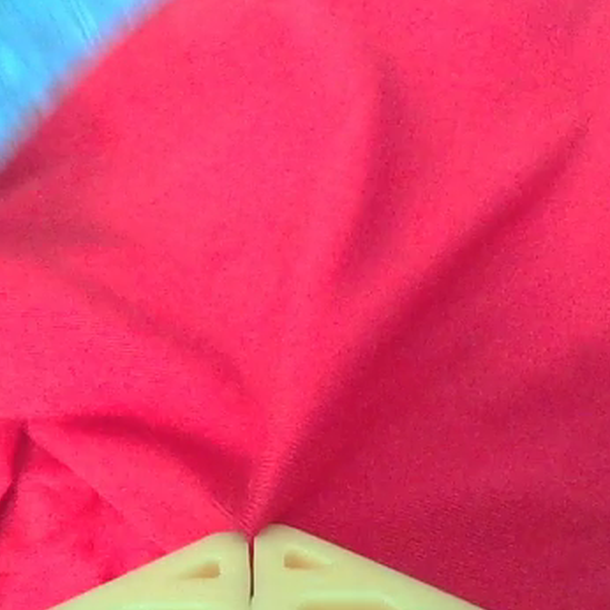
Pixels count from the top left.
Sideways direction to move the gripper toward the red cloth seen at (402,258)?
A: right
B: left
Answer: A
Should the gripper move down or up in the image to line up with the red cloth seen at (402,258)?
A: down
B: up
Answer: B
